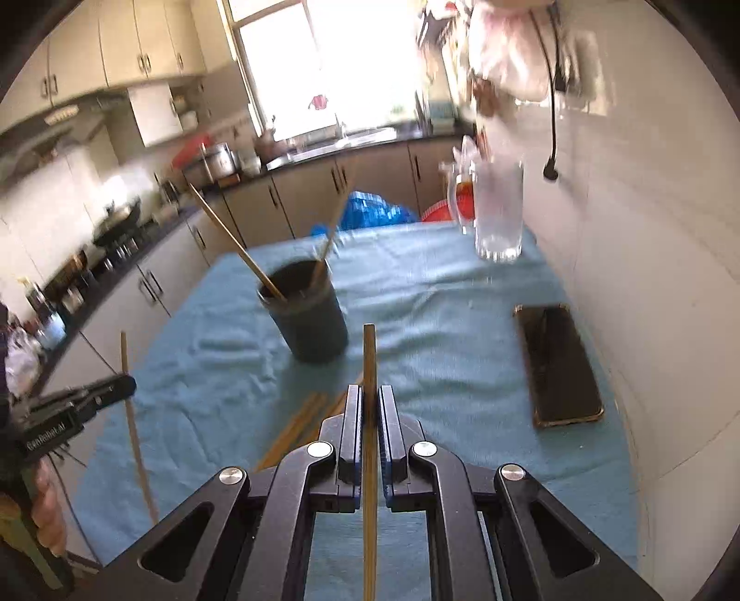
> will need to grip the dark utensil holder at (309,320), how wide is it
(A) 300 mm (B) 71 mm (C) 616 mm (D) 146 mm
(B) 71 mm
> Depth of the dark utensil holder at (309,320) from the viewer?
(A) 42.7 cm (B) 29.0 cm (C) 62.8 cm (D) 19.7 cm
(B) 29.0 cm
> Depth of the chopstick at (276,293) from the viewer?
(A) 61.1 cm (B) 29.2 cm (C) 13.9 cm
(B) 29.2 cm
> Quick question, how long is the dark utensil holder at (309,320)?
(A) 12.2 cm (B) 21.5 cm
(A) 12.2 cm
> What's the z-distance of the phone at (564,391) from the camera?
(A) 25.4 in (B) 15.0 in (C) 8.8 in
(C) 8.8 in
